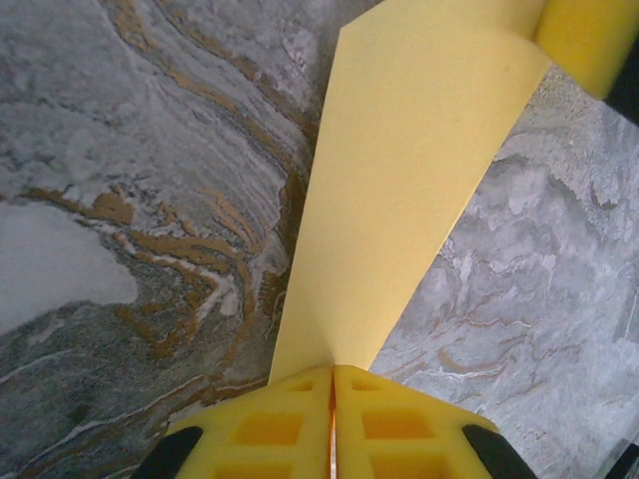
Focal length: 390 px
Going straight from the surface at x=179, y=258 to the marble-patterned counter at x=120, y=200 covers 1.3 centimeters.
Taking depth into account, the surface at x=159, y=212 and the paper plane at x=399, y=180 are 5.2 centimeters apart.
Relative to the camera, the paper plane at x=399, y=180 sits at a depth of 8.8 centimeters.
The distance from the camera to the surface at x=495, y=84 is 10.1 centimeters.
